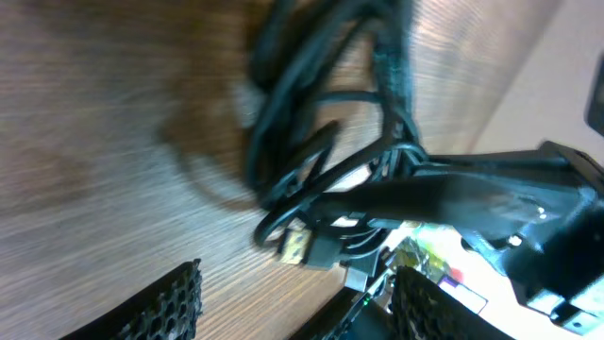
Measured in 3D, the distance from the spot at pixel (x=164, y=177) to the spot at pixel (x=164, y=135) is 0.6 inches.
The picture puts the spot at pixel (x=332, y=69) at a depth of 5.5 inches.
The distance from the camera to the spot at pixel (x=336, y=155) is 7.8 inches.
The scene depth at the spot at pixel (x=164, y=135) is 3.9 inches.
The vector from the spot at pixel (x=332, y=69) to the spot at pixel (x=336, y=155) has a length of 2.7 inches.
